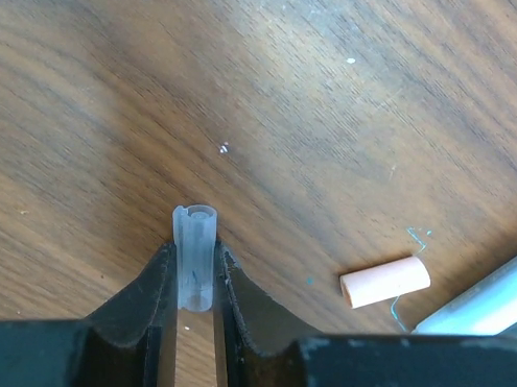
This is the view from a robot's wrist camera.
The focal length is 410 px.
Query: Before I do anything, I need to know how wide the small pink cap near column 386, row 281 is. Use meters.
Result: ~0.013 meters
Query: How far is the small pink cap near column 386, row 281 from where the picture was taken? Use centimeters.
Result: ~15.3 centimeters
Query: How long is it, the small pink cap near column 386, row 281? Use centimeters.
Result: ~3.1 centimeters
